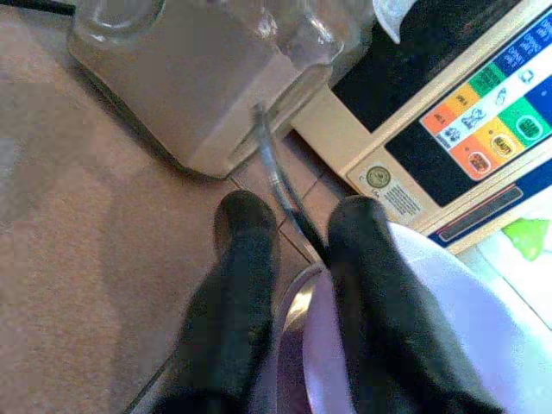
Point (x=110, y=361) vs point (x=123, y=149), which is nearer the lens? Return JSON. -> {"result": "point (x=110, y=361)"}
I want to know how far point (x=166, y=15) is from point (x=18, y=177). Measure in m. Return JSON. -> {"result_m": 0.090}
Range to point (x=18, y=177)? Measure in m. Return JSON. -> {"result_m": 0.130}
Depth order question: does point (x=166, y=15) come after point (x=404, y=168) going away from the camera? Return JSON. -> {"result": false}
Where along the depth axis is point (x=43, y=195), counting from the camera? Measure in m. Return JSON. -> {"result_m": 0.132}
